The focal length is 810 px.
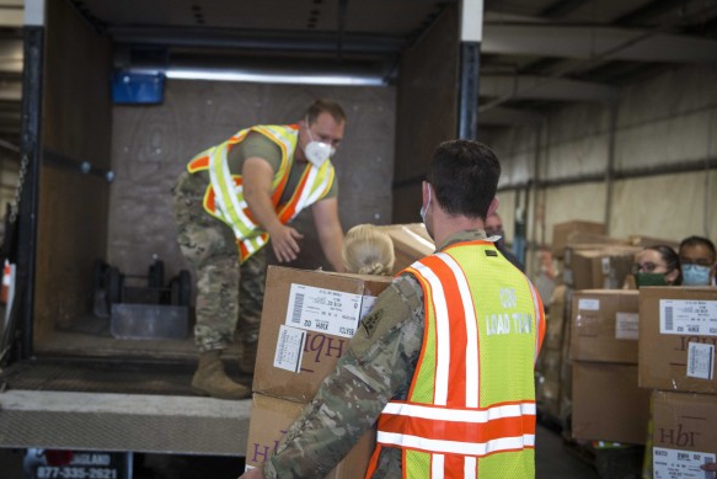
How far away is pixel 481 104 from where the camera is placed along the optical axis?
1702 cm

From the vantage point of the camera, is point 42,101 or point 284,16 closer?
point 42,101

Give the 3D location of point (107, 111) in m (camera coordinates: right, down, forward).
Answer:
(-1.67, -0.85, 5.43)

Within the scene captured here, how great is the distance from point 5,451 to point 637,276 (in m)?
4.00

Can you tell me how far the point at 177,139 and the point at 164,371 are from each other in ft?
7.21

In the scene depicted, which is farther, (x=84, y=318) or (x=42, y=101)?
(x=84, y=318)

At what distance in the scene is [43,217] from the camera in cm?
402

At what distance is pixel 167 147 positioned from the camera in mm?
5537

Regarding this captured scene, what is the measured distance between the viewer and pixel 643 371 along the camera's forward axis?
9.85 ft

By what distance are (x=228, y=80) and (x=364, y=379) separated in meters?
4.16

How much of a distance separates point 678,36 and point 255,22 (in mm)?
8042

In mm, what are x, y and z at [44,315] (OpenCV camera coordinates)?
(-1610, 392, 4194)

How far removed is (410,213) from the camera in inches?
191

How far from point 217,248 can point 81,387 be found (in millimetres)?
846

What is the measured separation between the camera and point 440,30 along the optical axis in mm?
4349

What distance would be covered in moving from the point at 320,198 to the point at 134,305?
4.26ft

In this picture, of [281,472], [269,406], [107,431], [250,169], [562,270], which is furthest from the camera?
[562,270]

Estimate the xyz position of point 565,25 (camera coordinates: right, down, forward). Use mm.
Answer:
(2761, -2859, 10801)

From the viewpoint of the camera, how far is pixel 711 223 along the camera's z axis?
11220mm

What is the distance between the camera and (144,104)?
5.54 meters

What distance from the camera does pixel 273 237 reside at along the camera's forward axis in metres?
3.33

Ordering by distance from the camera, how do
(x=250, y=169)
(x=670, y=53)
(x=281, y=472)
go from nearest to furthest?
1. (x=281, y=472)
2. (x=250, y=169)
3. (x=670, y=53)

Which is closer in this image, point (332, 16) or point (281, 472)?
point (281, 472)
